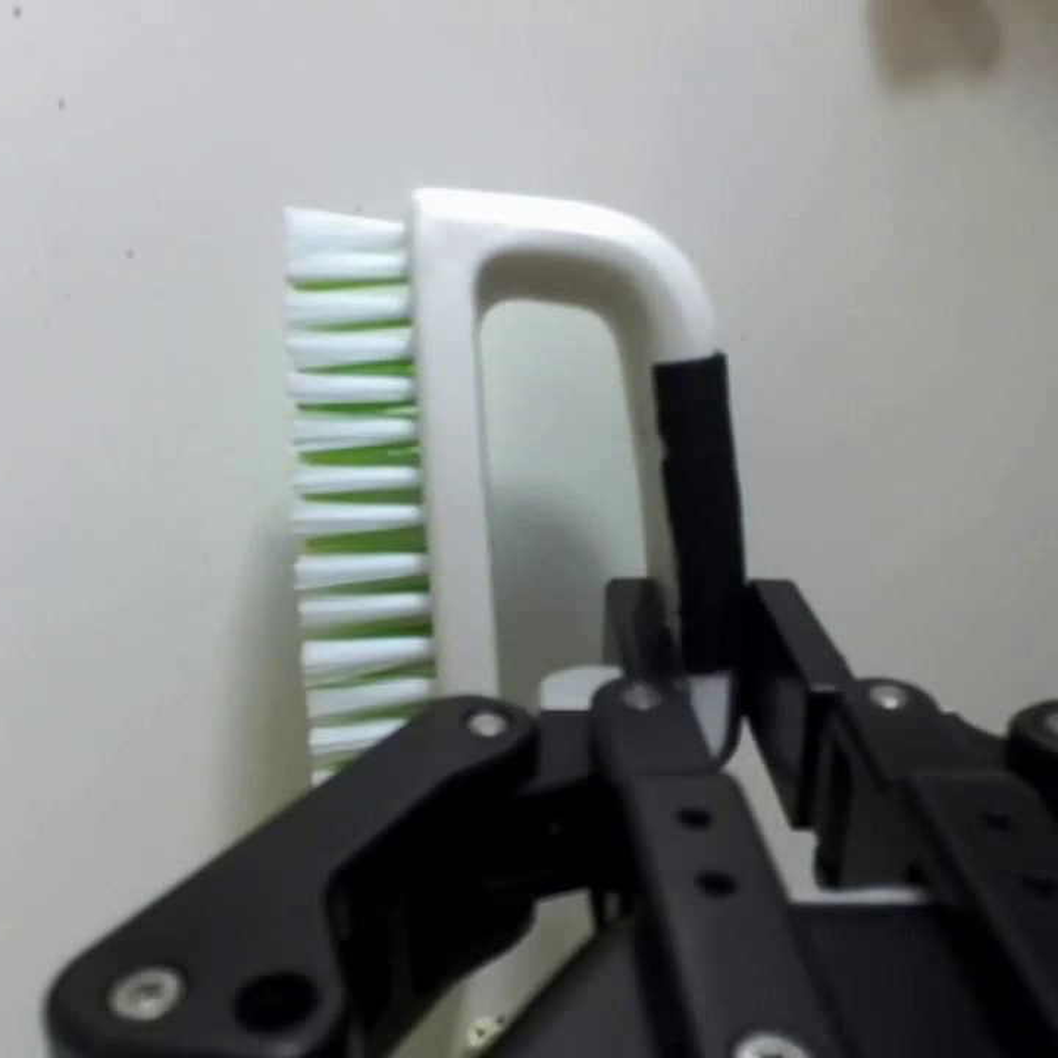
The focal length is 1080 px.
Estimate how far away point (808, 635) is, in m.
0.147
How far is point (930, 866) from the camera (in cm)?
9.4
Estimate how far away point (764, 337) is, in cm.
19.6
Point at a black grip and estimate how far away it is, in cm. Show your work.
Position in the image: (692, 384)
Edge pixels: (688, 362), (720, 669)
Size in pixels = sqrt((720 - 688)^2 + (669 - 362)^2) = 309 px
Real size ≈ 4.5 cm
Distance = focal length * real size / size in pixels = 1080 * 4.5 / 309 = 15.7 cm
